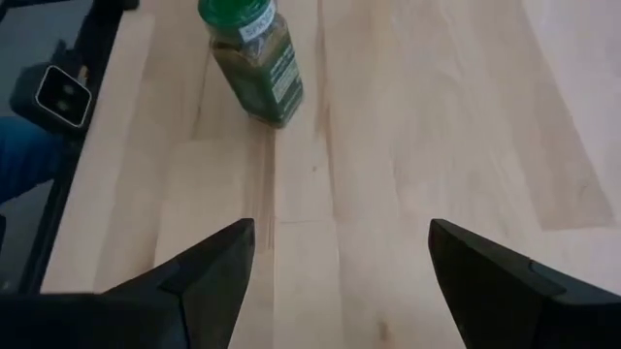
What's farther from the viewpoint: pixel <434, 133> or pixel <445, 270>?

Pixel <434, 133>

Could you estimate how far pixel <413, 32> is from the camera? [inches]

11.7 in

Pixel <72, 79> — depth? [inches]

11.2 in

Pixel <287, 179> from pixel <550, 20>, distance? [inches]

10.9 in

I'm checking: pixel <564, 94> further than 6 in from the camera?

Yes

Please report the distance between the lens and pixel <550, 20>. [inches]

11.1 in

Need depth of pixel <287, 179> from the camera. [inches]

9.9 in

